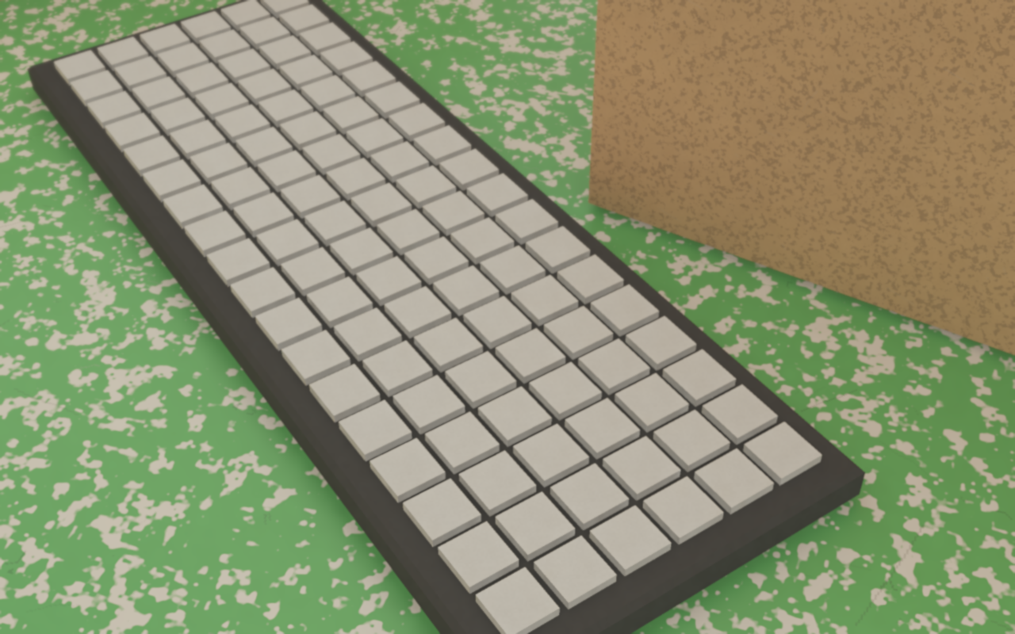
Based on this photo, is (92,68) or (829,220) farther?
(92,68)

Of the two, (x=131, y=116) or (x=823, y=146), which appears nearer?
(x=823, y=146)

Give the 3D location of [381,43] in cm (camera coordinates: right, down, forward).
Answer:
(-5.7, -12.3, 58.9)

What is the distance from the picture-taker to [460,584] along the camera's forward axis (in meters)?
0.36

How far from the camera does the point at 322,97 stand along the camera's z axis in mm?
526

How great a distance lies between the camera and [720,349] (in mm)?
423

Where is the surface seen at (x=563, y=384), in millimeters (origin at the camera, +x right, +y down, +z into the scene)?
(17, 21, 407)

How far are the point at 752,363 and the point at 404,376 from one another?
11.7 cm

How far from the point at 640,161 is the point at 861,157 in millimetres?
83

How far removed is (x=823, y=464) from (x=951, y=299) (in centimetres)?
8.9

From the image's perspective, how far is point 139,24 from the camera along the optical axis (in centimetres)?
60.3

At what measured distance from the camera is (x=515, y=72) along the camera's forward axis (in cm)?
57.0

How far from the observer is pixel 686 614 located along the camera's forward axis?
0.36m

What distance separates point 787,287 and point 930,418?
7.3 centimetres

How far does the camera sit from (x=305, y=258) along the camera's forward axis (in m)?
0.45

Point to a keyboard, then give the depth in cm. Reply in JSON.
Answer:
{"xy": [439, 327], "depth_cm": 42.7}

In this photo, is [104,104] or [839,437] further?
[104,104]

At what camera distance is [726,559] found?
36.6 cm
